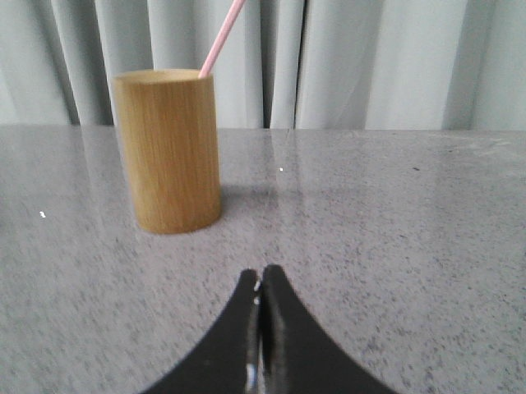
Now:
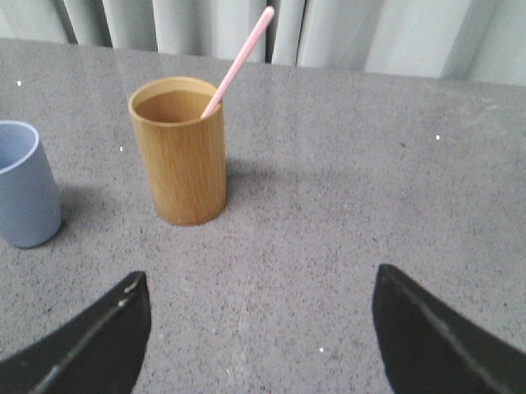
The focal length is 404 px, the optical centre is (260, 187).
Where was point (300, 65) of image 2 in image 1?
[298, 128]
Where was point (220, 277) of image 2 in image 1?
[211, 274]
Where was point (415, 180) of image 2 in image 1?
[438, 191]
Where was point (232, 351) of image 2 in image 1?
hidden
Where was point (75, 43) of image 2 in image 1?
[77, 124]
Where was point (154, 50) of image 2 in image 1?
hidden
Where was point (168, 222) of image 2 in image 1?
[151, 230]
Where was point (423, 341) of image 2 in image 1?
on the gripper
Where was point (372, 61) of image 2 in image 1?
[370, 121]
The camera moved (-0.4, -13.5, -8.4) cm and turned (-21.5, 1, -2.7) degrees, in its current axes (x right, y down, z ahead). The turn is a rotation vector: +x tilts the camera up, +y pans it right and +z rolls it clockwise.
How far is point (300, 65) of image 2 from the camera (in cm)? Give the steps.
Match in image 1: (298, 128)
Lens distortion: small
Without the rotation = (298, 128) rotated by (21.5, -1, 2.7) degrees = (303, -42)
Parallax in y = -42 − 65 = -107 px
Pixels from centre = -42 − 187 = -229 px
Depth = (focal length × move down − pixels from centre × move ahead) / parallax = (404 × (-13.5) − (-229) × (-8.4)) / (-107) = (-5454 − 1923.6) / (-107) = -7377.6 / (-107) = 68.9 cm
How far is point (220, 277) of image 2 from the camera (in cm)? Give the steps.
Match in image 1: (211, 274)
Lens distortion: small
Without the rotation = (211, 274) rotated by (21.5, -1, 2.7) degrees = (204, 118)
Parallax in y = 118 − 277 = -159 px
Pixels from centre = 118 − 187 = -69 px
Depth = (focal length × move down − pixels from centre × move ahead) / parallax = (404 × (-13.5) − (-69) × (-8.4)) / (-159) = (-5454 − 579.6) / (-159) = -6033.6 / (-159) = 37.9 cm
